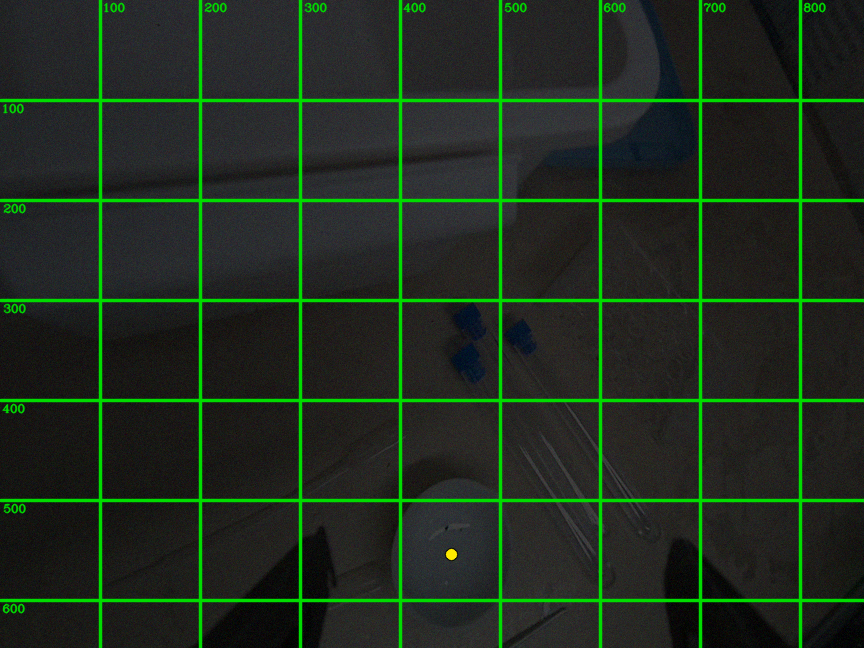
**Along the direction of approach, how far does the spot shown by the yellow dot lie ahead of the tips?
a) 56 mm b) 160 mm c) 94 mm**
c) 94 mm

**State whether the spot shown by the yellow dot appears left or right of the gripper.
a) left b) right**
a) left

